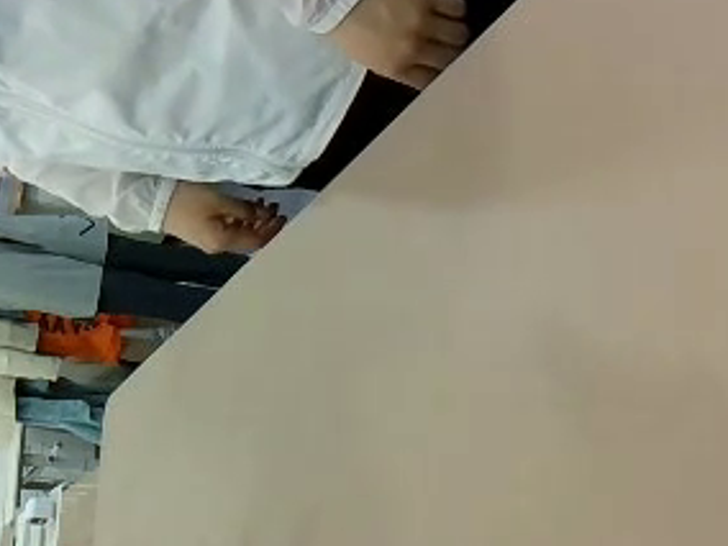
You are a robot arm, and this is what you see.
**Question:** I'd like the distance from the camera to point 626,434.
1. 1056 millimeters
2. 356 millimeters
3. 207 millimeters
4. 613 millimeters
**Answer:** 2. 356 millimeters

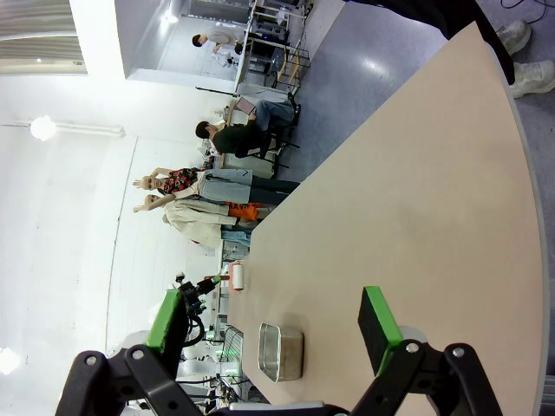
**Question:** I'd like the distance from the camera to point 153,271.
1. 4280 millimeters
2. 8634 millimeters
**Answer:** 1. 4280 millimeters

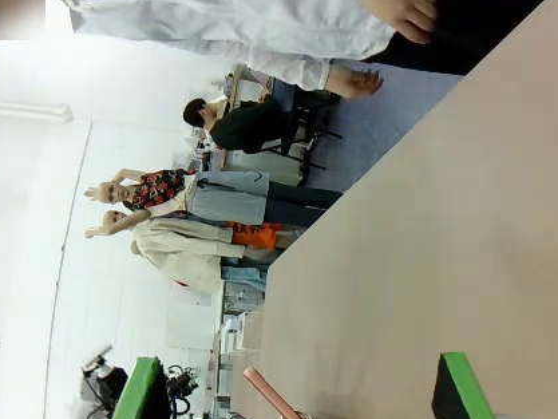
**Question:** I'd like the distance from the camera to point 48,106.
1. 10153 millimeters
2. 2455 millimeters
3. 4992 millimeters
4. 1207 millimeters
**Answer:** 3. 4992 millimeters

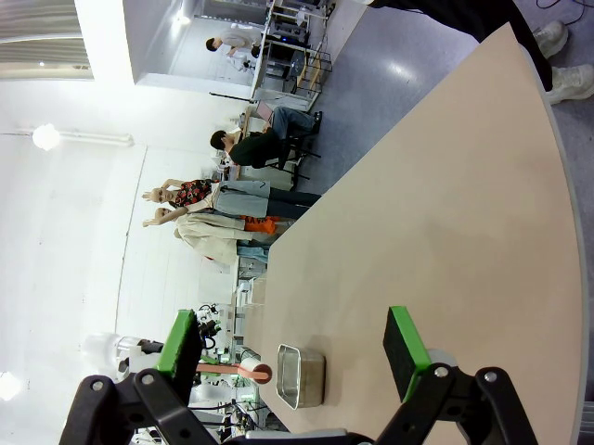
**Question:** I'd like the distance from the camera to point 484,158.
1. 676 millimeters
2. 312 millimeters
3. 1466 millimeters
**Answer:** 2. 312 millimeters

